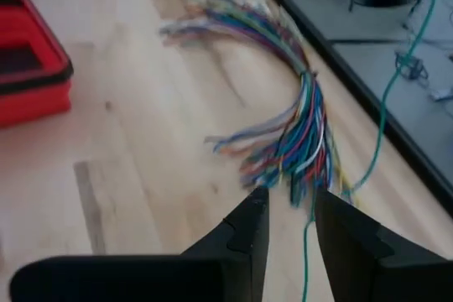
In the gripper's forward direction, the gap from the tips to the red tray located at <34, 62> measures 0.173 meters.
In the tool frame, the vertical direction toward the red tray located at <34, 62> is up.
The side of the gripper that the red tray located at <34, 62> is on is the left.
